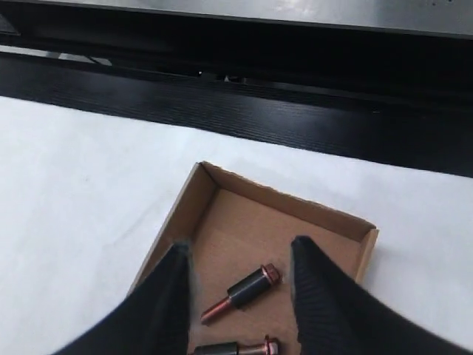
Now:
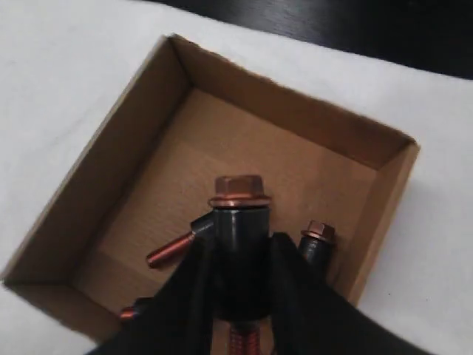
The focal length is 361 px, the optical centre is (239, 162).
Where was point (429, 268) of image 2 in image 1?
hidden
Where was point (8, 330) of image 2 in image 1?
out of view
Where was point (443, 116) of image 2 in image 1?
[403, 198]
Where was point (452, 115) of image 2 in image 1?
[410, 196]
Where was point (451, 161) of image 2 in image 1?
[413, 236]
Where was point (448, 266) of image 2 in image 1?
hidden
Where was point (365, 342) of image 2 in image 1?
on the gripper
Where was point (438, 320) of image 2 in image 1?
out of view
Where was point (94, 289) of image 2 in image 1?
out of view
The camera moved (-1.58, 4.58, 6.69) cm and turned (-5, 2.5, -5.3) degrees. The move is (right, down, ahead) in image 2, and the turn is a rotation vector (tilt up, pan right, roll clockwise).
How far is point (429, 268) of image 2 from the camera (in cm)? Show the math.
In image 1: hidden, so can't triangulate
Depth: about 21.1 cm
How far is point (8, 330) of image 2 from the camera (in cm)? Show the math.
In image 1: out of view, so can't triangulate
Depth: about 21.9 cm
